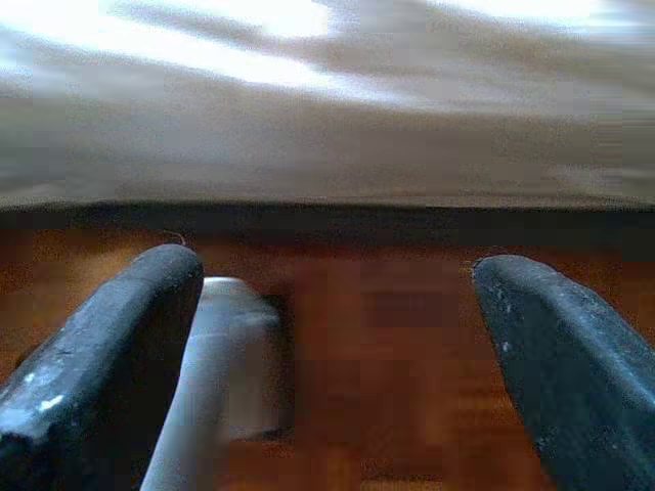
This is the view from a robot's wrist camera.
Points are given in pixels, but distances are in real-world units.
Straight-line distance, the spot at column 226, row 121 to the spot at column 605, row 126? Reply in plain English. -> ~0.231 m
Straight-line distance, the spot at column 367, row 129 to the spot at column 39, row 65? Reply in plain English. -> ~0.185 m
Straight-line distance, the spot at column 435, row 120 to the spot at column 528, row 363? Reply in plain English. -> ~0.194 m
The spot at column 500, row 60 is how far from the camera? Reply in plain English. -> Around 0.211 m.
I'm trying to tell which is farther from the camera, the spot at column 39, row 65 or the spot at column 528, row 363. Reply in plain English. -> The spot at column 39, row 65 is further.
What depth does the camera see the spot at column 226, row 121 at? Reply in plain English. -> Looks like 0.241 m.
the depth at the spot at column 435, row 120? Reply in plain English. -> 0.242 m, roughly.
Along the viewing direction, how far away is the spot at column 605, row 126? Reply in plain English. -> Around 0.248 m.
